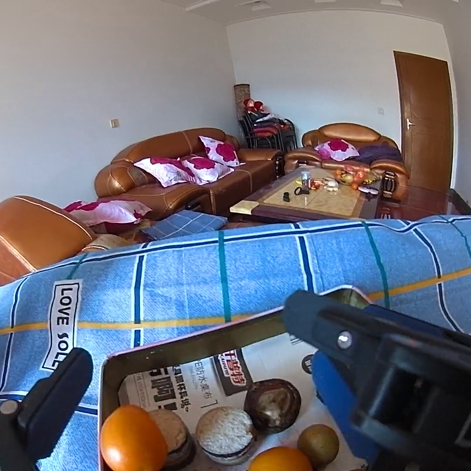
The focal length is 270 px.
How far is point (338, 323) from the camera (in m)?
0.07
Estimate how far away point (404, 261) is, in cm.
21.0
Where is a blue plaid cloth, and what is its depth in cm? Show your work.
Location: (186, 223)
Endpoints: (142, 229), (223, 217)
Span in the image = √((223 − 142)² + (229 − 217)²) = 82 px
Real span ≈ 42.5 cm
Distance = focal length × real span ÷ span in the image = 270 × 42.5 ÷ 82 = 139.9 cm
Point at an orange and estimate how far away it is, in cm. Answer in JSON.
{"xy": [133, 444], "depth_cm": 10.1}
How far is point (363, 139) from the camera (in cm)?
261.9
